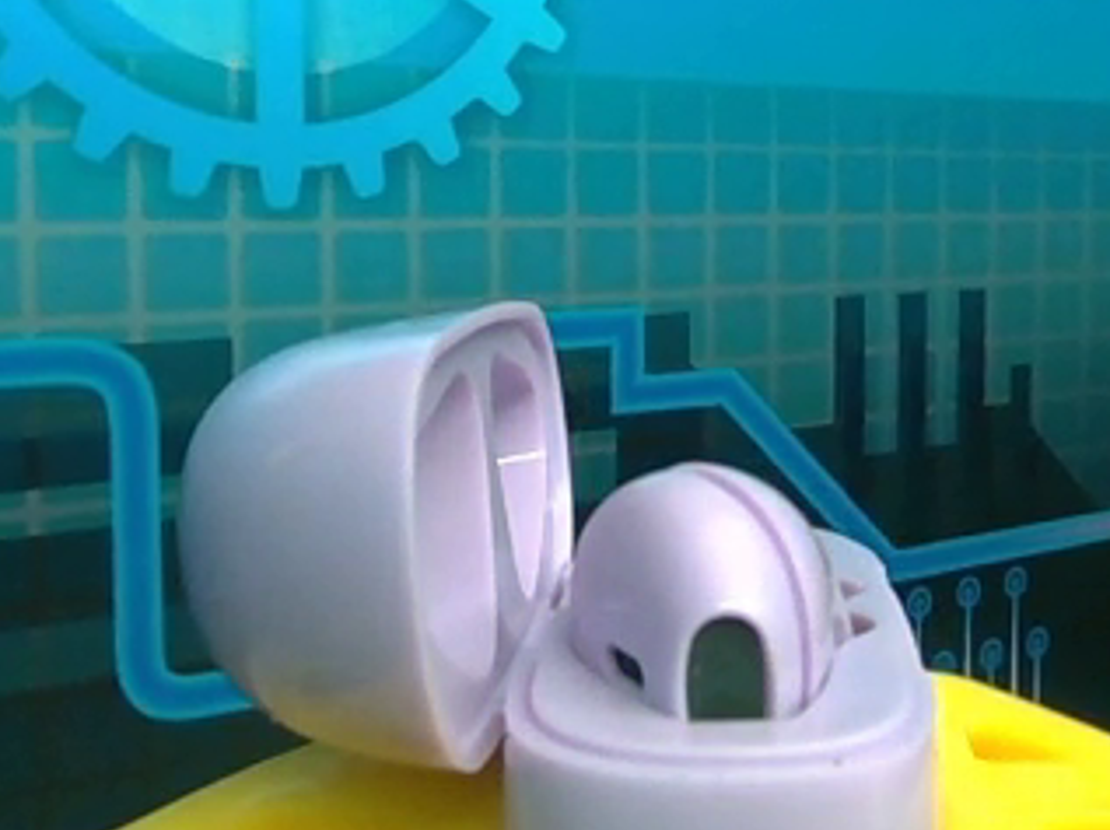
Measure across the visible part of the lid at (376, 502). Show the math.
Actual size: about 2.0 cm
Opposite edges: (376, 330), (376, 754)
Size in the image = 754 - 330 = 424 px
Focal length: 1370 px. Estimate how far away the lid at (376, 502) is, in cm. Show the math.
Depth = focal length * actual size / size in the image = 1370 * 2.0 / 424 = 6.5 cm
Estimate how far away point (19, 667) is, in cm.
50.2
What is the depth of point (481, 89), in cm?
59.6
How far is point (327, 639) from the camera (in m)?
0.061
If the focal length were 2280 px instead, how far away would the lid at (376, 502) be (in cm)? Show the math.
Depth = focal length * actual size / size in the image = 2280 * 2.0 / 424 = 10.8 cm
